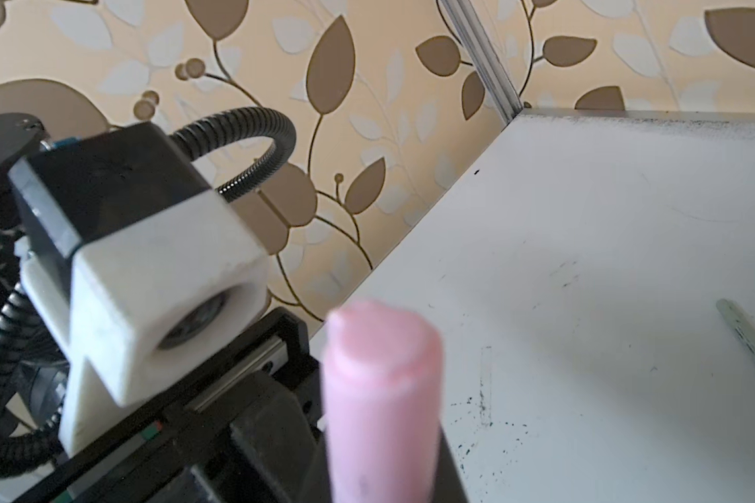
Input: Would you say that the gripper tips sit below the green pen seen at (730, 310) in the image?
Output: Yes
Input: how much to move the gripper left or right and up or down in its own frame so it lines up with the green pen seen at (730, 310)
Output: Right by 302 millimetres and down by 167 millimetres
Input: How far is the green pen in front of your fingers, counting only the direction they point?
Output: Approx. 237 millimetres
